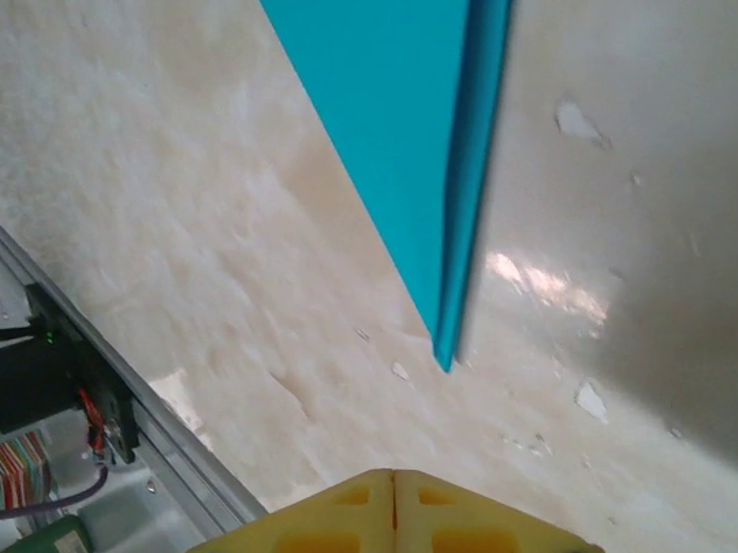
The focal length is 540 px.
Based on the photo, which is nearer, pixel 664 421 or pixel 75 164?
pixel 664 421

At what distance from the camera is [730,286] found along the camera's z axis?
0.083 m

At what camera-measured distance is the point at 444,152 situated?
11.0cm

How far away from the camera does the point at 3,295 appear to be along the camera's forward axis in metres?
0.639

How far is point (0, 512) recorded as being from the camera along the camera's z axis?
361 mm

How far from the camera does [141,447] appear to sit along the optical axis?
378 mm

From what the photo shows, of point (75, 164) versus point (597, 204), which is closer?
point (597, 204)

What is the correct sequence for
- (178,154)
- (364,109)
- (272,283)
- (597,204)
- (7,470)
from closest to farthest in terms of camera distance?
(597,204), (364,109), (272,283), (178,154), (7,470)

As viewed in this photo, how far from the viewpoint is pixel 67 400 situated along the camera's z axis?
0.410 m

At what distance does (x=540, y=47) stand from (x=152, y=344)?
26.3 cm

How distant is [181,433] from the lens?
0.994ft

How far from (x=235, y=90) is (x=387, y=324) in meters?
0.088

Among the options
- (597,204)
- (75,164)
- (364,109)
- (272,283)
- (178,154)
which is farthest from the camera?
(75,164)

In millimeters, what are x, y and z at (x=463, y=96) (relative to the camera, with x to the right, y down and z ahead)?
(19, -36, 108)

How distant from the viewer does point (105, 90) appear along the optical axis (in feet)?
0.803

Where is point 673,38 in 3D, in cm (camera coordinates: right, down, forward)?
(4.6, -3.6, 8.0)

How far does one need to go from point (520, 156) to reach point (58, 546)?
31.79 inches

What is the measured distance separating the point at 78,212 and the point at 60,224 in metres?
0.051

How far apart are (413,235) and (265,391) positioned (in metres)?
0.115

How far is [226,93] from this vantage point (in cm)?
17.4

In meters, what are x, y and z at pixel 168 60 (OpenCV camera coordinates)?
(-0.071, -0.077, 0.195)

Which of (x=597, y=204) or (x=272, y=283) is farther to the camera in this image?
(x=272, y=283)
